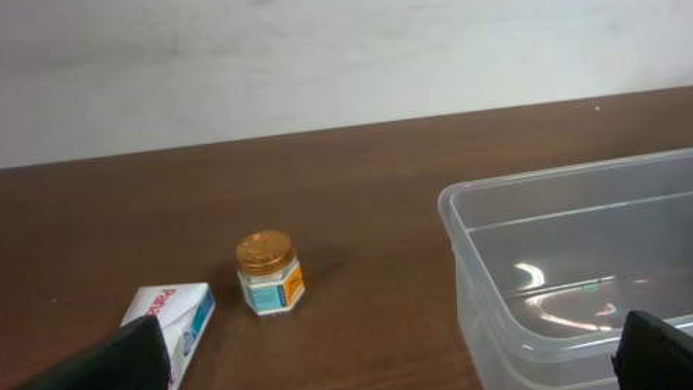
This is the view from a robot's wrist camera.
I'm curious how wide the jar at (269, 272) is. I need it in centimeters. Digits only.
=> 4.1
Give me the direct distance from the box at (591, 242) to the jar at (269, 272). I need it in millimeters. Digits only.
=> 223
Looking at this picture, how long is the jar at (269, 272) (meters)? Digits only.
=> 0.059
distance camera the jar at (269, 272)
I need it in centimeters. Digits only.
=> 31.8
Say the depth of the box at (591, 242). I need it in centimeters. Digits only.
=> 32.3
